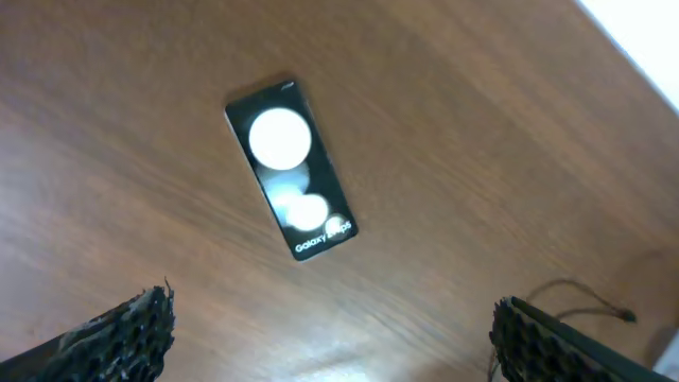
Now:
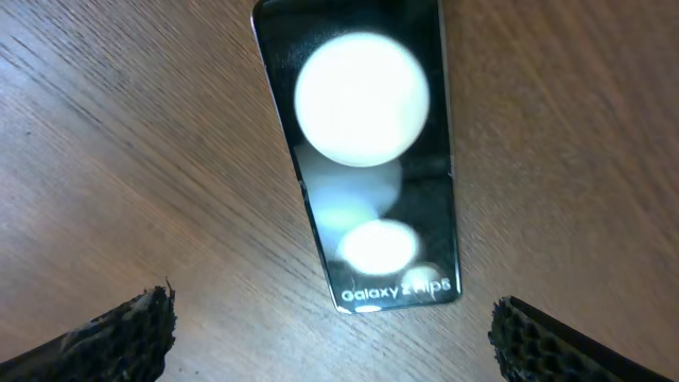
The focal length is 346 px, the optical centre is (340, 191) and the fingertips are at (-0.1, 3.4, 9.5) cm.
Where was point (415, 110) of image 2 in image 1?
[306, 137]
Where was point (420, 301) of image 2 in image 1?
[339, 240]
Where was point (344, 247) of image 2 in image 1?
[289, 217]
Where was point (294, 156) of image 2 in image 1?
[255, 172]
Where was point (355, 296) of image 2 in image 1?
[303, 247]
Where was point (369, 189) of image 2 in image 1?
[295, 179]
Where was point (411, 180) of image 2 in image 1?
[313, 169]
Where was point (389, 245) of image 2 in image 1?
[313, 208]
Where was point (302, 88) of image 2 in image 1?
[251, 138]
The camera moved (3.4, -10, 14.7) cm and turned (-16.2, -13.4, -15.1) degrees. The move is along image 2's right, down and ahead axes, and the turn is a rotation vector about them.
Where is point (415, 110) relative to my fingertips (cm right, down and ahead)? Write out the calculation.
Same point in image 1: (306, 137)
Lens distortion: small
With the camera's turn undone = (306, 137) rotated by (16.2, 13.4, 15.1) degrees = (418, 32)
Parallax in y = 32 - 110 = -78 px
Pixels from centre = 32 - 191 = -159 px
Depth = (focal length · move down - pixels from centre · move ahead) / parallax = (346 · (-10) - (-159) · 14.7) / (-78) = (-3460 - (-2337.3)) / (-78) = -1122.7 / (-78) = 14.4 cm
Right of the camera = (x - centre x) · depth / focal length = (415 - 340) · 14.4 / 346 = 3.1 cm
Down from the camera = (y - centre y) · depth / focal length = (110 - 191) · 14.4 / 346 = -3.4 cm
Offset = (right, down, depth) - fingertips = (3.1, -3.4, 14.4) - (-0.1, 3.4, 9.5) = (3.2, -6.8, 4.9) cm
Between the fingers? no
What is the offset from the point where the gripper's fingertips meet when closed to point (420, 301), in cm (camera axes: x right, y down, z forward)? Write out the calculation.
Same point in image 1: (339, 240)
Lens distortion: small
With the camera's turn undone = (339, 240) rotated by (16.2, 13.4, 15.1) degrees = (421, 151)
Parallax in y = 151 - 301 = -150 px
Pixels from centre = 151 - 191 = -40 px
Depth = (focal length · move down - pixels from centre · move ahead) / parallax = (346 · (-10) - (-40) · 14.7) / (-150) = (-3460 - (-588)) / (-150) = -2872 / (-150) = 19.1 cm
Right of the camera = (x - centre x) · depth / focal length = (420 - 340) · 19.1 / 346 = 4.4 cm
Down from the camera = (y - centre y) · depth / focal length = (301 - 191) · 19.1 / 346 = 6.1 cm
Offset = (right, down, depth) - fingertips = (4.4, 6.1, 19.1) - (-0.1, 3.4, 9.5) = (4.5, 2.7, 9.6) cm
Between the fingers? no
